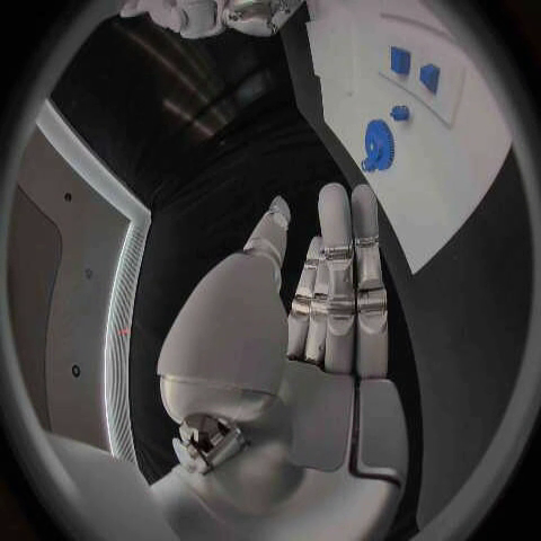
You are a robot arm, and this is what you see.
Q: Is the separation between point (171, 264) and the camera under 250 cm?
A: yes
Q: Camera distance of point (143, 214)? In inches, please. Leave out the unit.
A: 50.0
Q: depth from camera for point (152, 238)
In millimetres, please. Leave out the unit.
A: 1261
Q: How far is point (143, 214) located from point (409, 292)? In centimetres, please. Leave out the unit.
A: 201.6
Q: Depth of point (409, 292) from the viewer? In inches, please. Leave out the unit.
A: 8.2
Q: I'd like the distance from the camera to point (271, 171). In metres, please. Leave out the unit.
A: 0.953
